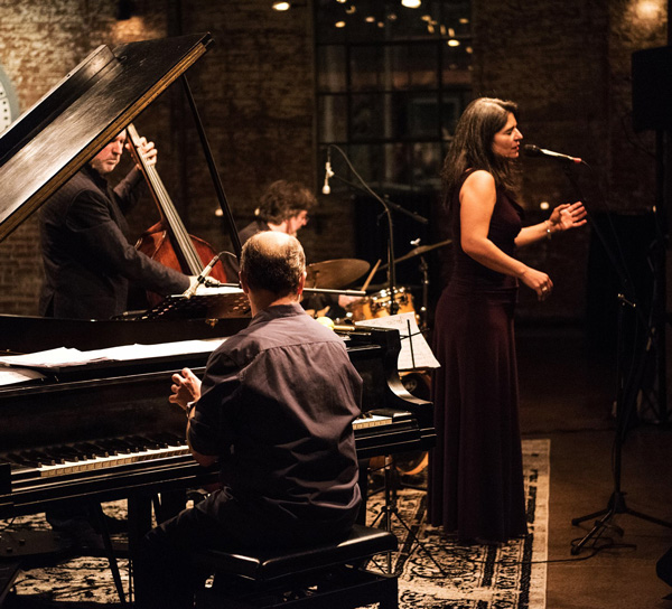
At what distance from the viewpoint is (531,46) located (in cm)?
1178

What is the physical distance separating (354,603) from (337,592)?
62 millimetres

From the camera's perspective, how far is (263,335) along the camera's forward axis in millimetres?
2594

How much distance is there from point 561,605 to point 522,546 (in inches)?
26.5

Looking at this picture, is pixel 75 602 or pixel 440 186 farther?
pixel 440 186

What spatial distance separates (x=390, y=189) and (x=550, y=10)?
268 cm

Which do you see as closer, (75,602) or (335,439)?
(335,439)

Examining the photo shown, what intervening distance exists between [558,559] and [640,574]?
1.10ft

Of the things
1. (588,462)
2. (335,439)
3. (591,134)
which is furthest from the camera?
(591,134)

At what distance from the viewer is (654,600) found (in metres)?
3.82

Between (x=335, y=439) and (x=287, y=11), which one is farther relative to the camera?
(x=287, y=11)

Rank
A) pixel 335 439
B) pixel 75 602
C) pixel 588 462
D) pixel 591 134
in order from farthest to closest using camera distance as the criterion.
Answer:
pixel 591 134 > pixel 588 462 > pixel 75 602 > pixel 335 439

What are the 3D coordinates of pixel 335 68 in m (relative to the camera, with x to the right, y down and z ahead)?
(-0.01, -2.76, 12.34)

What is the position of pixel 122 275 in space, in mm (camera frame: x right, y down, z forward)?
(-870, -116, 4293)

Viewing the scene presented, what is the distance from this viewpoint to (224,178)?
12.2 meters

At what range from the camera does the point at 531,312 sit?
12016mm

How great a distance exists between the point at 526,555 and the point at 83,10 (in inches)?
328

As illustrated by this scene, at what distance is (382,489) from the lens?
5.41 metres

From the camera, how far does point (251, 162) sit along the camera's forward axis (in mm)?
12172

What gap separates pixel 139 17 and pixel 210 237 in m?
2.60

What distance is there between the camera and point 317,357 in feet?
8.64

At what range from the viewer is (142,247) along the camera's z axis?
4707mm

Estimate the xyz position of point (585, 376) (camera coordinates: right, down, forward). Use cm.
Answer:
(213, 62, 902)
